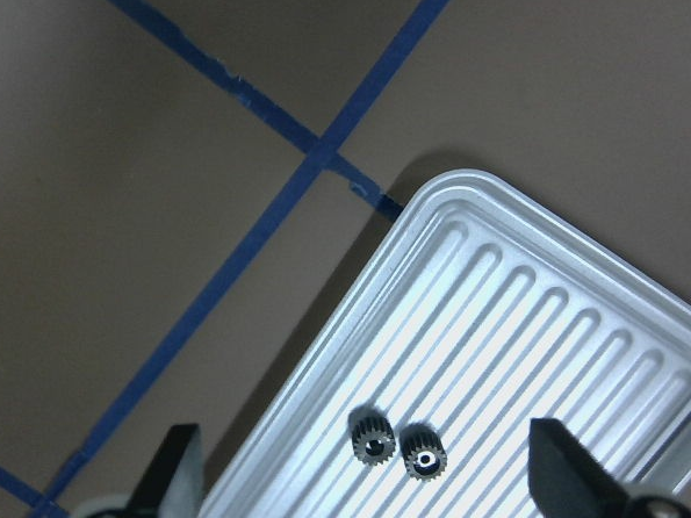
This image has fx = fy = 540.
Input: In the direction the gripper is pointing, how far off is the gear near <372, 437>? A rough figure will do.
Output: 4in.
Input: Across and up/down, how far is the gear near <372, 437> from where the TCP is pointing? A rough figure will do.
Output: Right by 0in, down by 2in.
